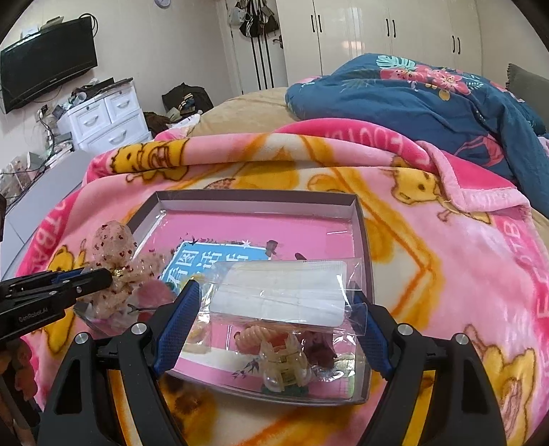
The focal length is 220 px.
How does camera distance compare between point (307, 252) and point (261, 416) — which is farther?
point (307, 252)

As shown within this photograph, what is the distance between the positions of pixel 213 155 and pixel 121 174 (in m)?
0.23

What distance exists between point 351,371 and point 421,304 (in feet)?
0.32

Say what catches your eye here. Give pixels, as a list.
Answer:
- clear packet [285, 289]
- blue card [215, 257]

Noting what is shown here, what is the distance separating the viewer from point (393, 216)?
270 millimetres

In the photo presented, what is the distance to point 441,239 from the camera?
0.731 ft

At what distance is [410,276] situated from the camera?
0.20 meters

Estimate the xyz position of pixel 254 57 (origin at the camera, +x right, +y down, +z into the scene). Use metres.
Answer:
(-0.275, -2.341, 2.452)

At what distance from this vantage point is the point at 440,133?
33.2 centimetres

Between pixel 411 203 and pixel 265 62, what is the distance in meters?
3.14

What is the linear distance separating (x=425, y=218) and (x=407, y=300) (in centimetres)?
13.3

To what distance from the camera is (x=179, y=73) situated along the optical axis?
181.4cm

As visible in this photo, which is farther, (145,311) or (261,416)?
(145,311)

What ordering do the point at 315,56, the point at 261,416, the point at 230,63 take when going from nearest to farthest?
1. the point at 261,416
2. the point at 315,56
3. the point at 230,63

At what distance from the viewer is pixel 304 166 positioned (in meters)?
0.38

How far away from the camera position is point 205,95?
1870 millimetres

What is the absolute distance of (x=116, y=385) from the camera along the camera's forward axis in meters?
0.13

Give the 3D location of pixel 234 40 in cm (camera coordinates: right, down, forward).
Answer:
(-56.5, -262.4, 231.6)
